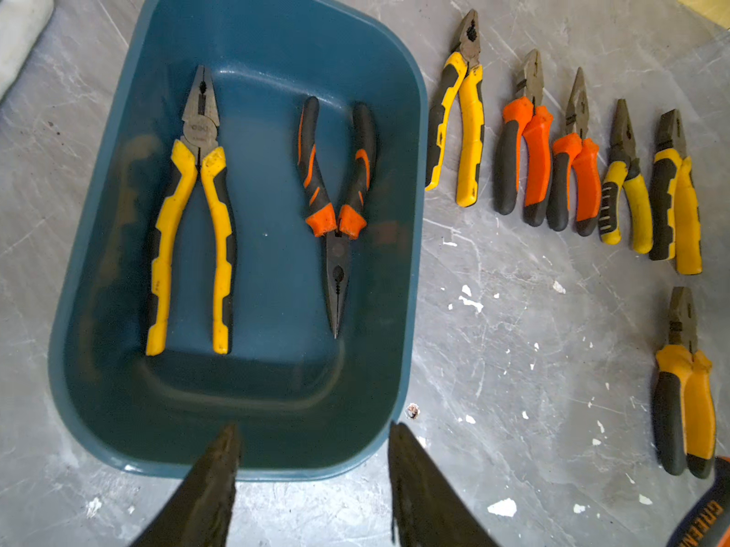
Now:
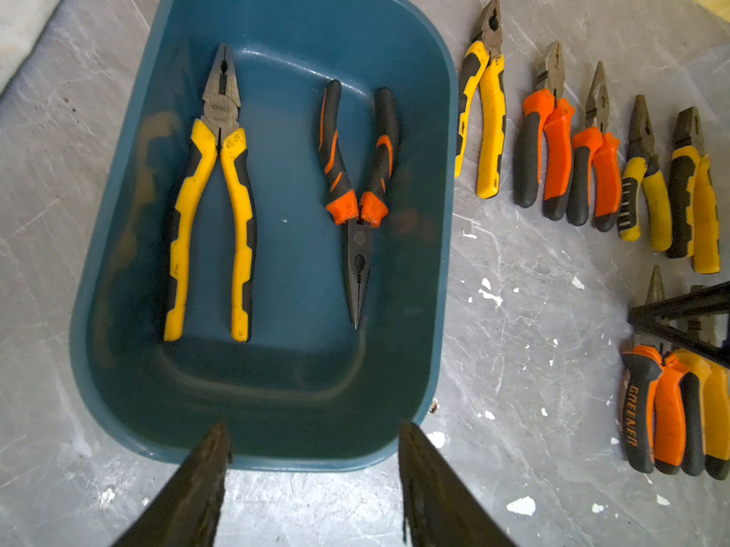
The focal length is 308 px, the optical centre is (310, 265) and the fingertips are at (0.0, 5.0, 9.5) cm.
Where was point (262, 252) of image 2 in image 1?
[242, 267]
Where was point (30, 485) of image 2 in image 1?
[20, 496]
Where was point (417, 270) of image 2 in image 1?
[394, 279]
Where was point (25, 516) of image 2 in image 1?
[15, 525]
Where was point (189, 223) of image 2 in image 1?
[170, 241]
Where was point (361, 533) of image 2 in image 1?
[343, 537]
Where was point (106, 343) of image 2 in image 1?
[89, 359]
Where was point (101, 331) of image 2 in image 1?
[84, 348]
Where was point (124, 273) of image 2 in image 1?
[107, 291]
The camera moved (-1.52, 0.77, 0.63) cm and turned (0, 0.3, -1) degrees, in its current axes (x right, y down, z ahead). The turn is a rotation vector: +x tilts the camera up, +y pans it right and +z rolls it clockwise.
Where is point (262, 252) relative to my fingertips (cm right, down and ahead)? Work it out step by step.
Match in image 1: (242, 267)
Lens distortion: small
Without the rotation = (242, 267) rotated by (0, -0.3, 1) degrees = (240, 266)
Disparity in x = 240 − 262 = -22 px
Pixels from centre = 240 − 310 = -70 px
Depth = (focal length × move right − pixels from centre × move ahead) / disparity = (308 × (-1.52) − (-70) × 0.63) / (-22) = (-468.16 − (-44.1)) / (-22) = -424.06 / (-22) = 19.3 cm
Right of the camera = (x − centre x) × depth / focal length = (262 − 310) × 19.3 / 308 = -3.0 cm
Down from the camera = (y − centre y) × depth / focal length = (252 − 265) × 19.3 / 308 = -0.8 cm
From the fingertips = (right, down, depth) − fingertips = (-3.0, -0.8, 19.3) − (0.0, 5.0, 9.5) = (-3.0, -5.8, 9.8) cm
Between the fingers? no
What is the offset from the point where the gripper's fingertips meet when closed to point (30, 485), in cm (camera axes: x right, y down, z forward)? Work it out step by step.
Match in image 1: (20, 496)
Lens distortion: small
Without the rotation = (20, 496) rotated by (0, -0.3, 1) degrees = (13, 492)
Disparity in x = 13 − 30 = -17 px
Pixels from centre = 13 − 310 = -297 px
Depth = (focal length × move right − pixels from centre × move ahead) / disparity = (308 × (-1.52) − (-297) × 0.63) / (-17) = (-468.16 − (-187.11)) / (-17) = -281.05 / (-17) = 16.5 cm
Right of the camera ≈ -15.1 cm
Down from the camera ≈ 11.1 cm
From the fingertips = (right, down, depth) − fingertips = (-15.1, 11.1, 16.5) − (0.0, 5.0, 9.5) = (-15.1, 6.1, 7.0) cm
Between the fingers? no
